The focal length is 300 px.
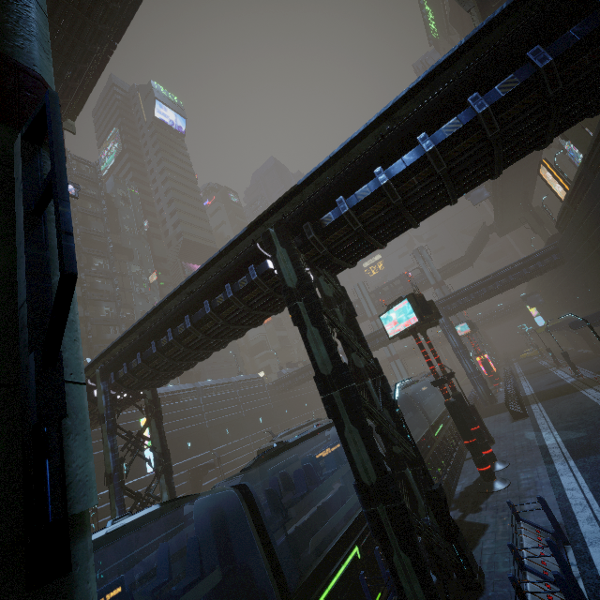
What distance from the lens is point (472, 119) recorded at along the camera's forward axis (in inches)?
293

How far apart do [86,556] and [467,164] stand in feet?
32.9

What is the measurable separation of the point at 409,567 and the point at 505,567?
3768 millimetres

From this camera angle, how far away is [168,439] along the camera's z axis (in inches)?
1212

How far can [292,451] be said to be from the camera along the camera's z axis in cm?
1970

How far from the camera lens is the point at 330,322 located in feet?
32.0

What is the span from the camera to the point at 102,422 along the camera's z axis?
15992 millimetres

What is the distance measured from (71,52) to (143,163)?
62.7 m

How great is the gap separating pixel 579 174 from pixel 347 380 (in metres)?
22.6

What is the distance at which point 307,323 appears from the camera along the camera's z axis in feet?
30.9

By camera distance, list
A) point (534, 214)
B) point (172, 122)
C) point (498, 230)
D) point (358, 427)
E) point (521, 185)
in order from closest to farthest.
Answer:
point (358, 427), point (521, 185), point (534, 214), point (498, 230), point (172, 122)

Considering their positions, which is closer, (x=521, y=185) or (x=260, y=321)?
(x=260, y=321)

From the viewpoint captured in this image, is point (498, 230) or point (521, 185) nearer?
point (521, 185)

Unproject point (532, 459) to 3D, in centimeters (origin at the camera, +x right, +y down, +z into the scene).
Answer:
(1142, 783, 1470)

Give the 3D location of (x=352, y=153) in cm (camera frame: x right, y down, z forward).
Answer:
(155, -437, 895)

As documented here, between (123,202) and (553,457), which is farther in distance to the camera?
(123,202)

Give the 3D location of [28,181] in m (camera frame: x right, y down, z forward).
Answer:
(-2.29, -1.00, 2.54)

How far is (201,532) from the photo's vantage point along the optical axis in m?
8.36

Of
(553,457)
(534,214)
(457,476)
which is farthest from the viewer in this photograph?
(534,214)

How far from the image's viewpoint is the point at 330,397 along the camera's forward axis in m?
8.72

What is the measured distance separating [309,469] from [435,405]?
21.3 metres

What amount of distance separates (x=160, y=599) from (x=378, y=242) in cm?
1112

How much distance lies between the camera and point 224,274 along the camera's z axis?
11508 mm
